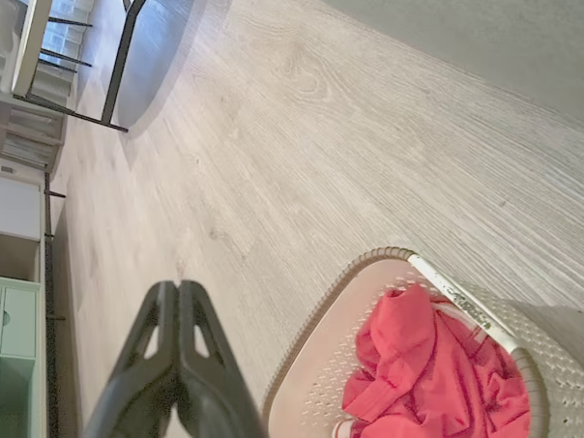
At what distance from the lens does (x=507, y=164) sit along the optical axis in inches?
22.63

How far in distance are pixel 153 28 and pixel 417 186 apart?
1.583 metres

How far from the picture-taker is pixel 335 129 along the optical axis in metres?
0.812

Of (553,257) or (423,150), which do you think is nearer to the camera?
(553,257)

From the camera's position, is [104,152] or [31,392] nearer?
[31,392]

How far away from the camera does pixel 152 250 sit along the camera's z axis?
4.507 ft

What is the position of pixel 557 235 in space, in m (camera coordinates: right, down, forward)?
(0.244, 0.015, 0.521)

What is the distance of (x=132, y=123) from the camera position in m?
1.832

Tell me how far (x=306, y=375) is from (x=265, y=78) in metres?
0.674

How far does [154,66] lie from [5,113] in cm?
238.3

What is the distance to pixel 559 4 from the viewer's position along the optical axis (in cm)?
22.6

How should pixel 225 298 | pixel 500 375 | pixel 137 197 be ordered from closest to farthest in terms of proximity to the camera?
pixel 500 375 < pixel 225 298 < pixel 137 197

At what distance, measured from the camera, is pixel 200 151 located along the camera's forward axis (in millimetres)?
1232

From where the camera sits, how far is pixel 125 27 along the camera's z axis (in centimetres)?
177.5

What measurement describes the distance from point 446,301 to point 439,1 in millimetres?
312

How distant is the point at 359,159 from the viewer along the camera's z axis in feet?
2.482

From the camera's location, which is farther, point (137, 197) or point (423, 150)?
point (137, 197)

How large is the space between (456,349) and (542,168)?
203 millimetres

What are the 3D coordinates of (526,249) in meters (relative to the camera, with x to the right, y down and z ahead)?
(0.226, 0.031, 0.541)

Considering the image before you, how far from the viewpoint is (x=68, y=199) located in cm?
268.4

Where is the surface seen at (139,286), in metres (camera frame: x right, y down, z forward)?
(-0.462, 0.210, 1.403)

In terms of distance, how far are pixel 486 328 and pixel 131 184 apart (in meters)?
1.494

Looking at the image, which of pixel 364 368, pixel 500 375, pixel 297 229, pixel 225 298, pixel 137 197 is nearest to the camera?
pixel 500 375
